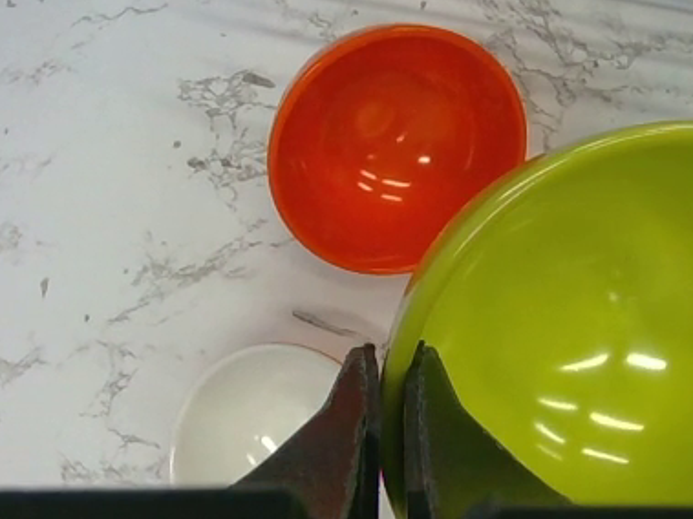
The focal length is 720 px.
Operator: Which is nearer to us in this shot, the point at (529, 185) or the point at (117, 362)?
Robot: The point at (529, 185)
Operator: Depth reading at the point at (631, 262)? Round it.
Robot: 16 centimetres
Operator: Tell me if the point at (275, 22) is nearer to the camera than 54 centimetres. Write 1 for yes and 0 for no.
Robot: 1
Operator: Distance from the point at (554, 119) to the point at (269, 245)? Round it.
Robot: 16 centimetres
Operator: Compute the depth of the point at (269, 245) in camera coordinates. Round it.
Robot: 39 centimetres
Operator: Tell me if the point at (527, 105) is nearer to the camera than 27 centimetres. Write 1 for yes and 0 for no.
Robot: 0
Operator: Is the point at (554, 119) at less than 20 centimetres from the camera? Write 1 for yes and 0 for no.
Robot: 0
Operator: The point at (527, 105) and the point at (275, 22): distance? Round it.
Robot: 15 centimetres
